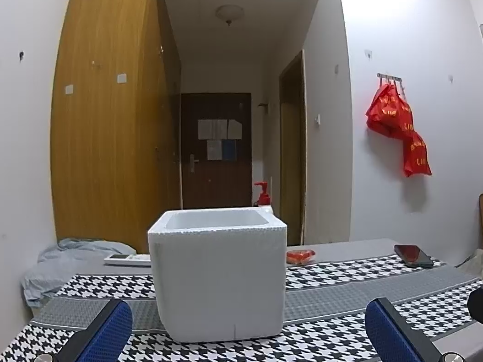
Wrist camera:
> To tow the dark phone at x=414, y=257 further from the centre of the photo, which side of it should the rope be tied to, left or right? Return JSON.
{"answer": "right"}
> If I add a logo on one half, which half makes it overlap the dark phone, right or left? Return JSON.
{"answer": "right"}
